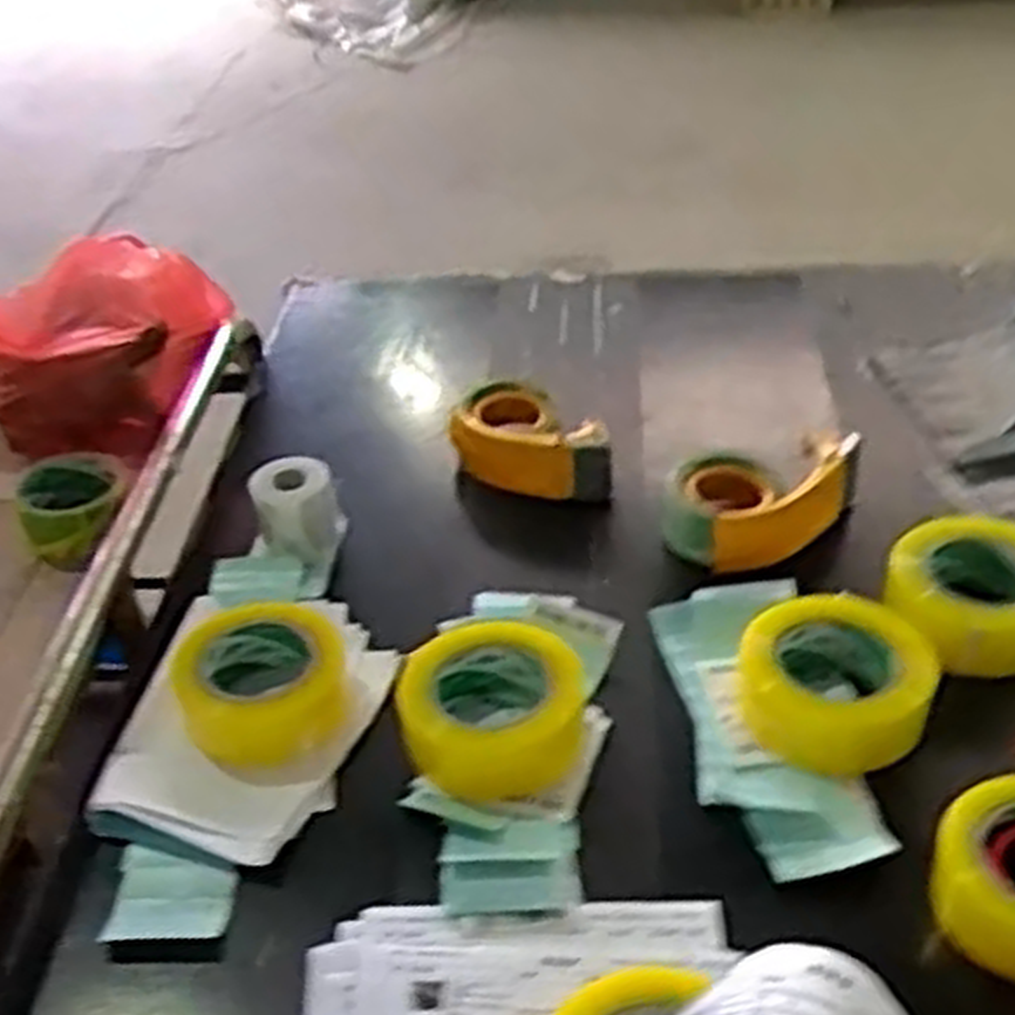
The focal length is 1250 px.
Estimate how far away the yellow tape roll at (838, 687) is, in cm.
87.8
